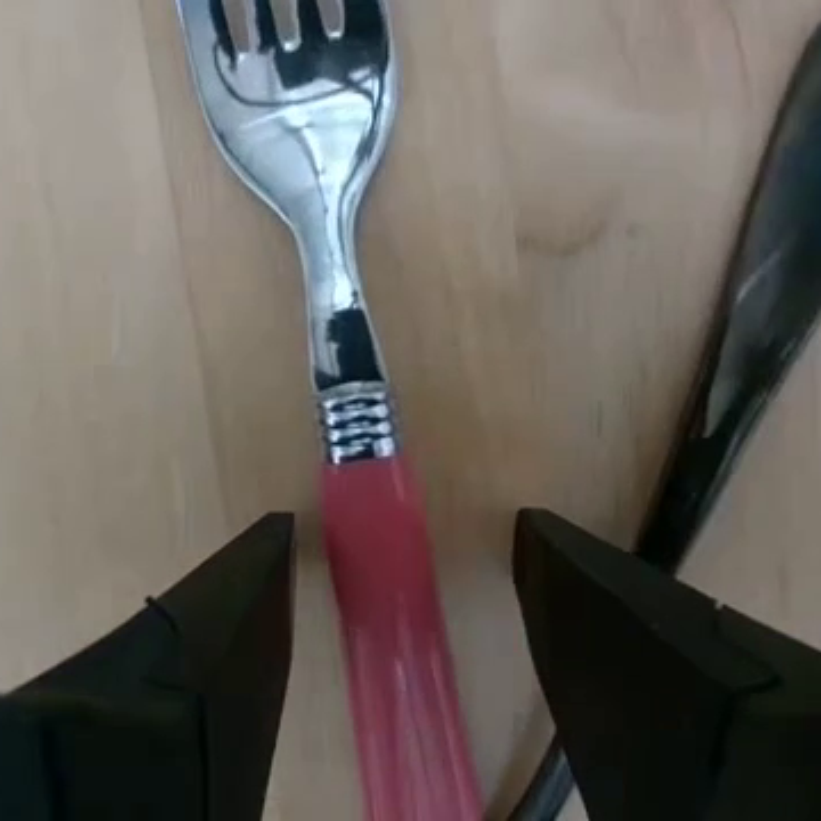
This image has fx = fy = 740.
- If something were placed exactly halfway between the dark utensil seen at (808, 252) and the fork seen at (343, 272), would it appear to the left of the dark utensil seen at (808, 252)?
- yes
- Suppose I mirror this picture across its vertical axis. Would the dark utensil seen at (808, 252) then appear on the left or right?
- left
